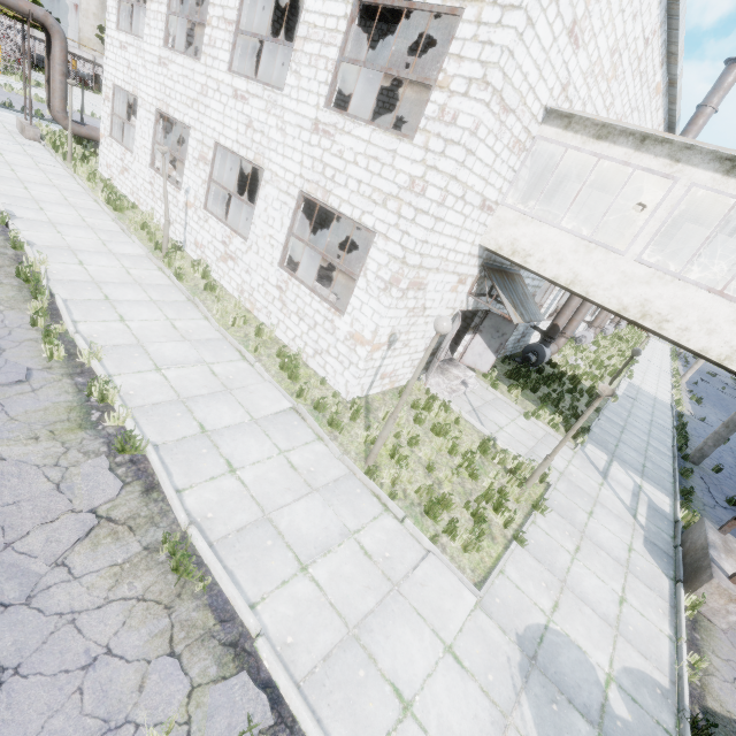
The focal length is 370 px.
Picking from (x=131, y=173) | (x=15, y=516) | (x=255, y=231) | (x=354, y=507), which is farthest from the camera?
(x=131, y=173)

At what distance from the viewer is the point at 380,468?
7.66m

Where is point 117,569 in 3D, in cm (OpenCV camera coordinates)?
(-297, 239, 436)

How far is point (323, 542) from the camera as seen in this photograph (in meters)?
5.67

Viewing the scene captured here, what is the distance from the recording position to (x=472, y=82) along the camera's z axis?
21.2 ft

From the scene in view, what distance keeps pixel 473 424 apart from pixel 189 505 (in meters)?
7.89

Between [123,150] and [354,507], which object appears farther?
[123,150]

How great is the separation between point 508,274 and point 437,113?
5.79 m

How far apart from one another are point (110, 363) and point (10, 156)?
14.7m

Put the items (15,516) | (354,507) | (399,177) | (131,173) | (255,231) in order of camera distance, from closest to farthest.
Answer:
1. (15,516)
2. (354,507)
3. (399,177)
4. (255,231)
5. (131,173)

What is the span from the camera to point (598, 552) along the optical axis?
8.12 meters

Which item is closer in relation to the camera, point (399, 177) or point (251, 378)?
point (399, 177)

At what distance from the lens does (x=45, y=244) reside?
10008 millimetres

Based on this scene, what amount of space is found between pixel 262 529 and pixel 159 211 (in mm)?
14112

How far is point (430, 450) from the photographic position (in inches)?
352

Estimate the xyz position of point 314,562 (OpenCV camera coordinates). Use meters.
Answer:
(-0.78, 2.85, 5.38)

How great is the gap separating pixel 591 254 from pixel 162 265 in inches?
464

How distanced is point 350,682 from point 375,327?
245 inches

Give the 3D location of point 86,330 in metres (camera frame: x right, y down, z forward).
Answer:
(-5.91, -0.79, 7.74)

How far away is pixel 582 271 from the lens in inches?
315

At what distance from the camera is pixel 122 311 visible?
8.83m

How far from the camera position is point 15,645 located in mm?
3521

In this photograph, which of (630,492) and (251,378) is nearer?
(251,378)
